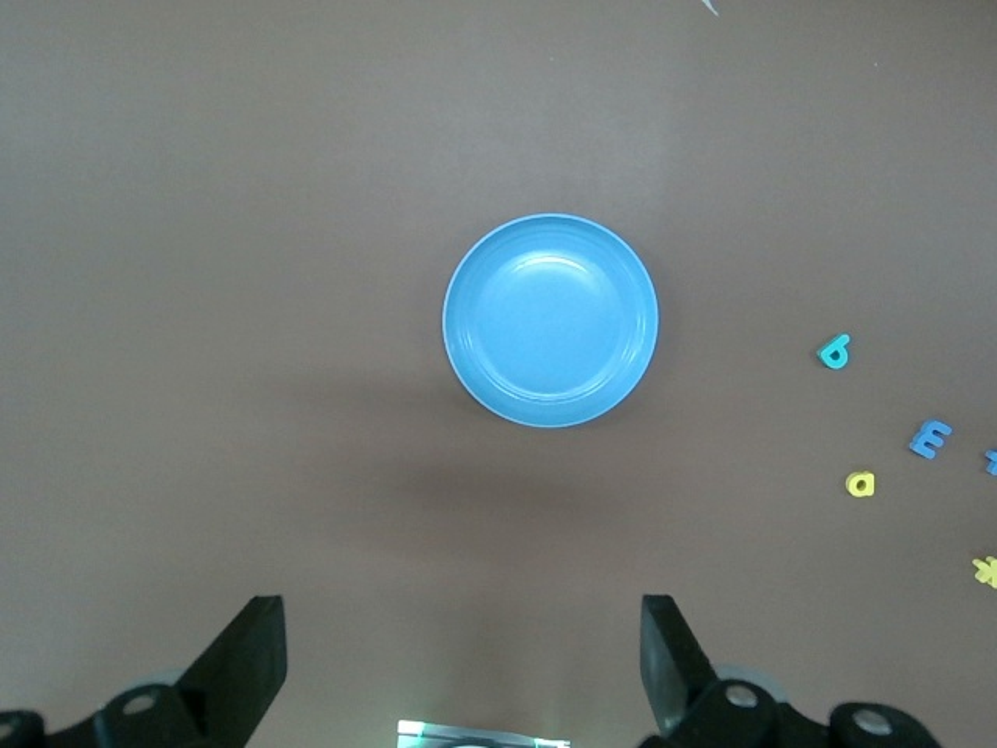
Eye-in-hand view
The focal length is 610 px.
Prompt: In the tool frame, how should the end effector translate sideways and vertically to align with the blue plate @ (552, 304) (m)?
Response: Move the gripper 0.055 meters to the right and 0.098 meters up.

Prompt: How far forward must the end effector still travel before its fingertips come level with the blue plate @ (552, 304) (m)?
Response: Something like 0.414 meters.

